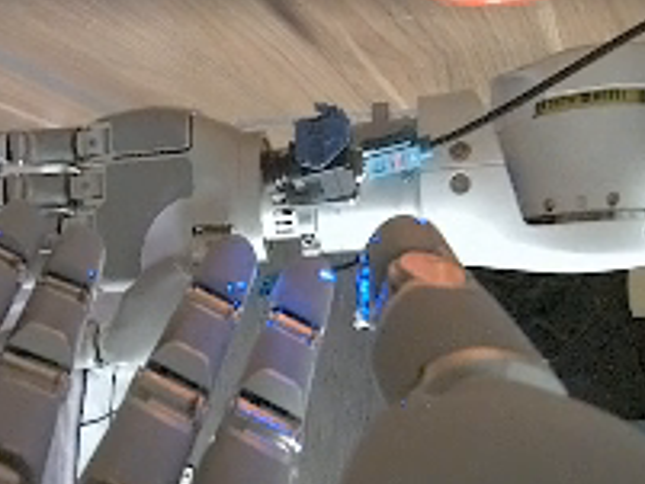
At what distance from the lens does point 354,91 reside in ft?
1.846

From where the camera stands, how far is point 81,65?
0.521 metres

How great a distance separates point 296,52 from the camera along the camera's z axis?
0.489 m

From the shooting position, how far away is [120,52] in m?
0.494

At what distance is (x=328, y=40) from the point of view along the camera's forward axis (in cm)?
46.8

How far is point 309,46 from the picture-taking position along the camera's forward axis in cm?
47.8

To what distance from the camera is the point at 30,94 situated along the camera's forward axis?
0.594 m

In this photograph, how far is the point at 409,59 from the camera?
0.497 meters
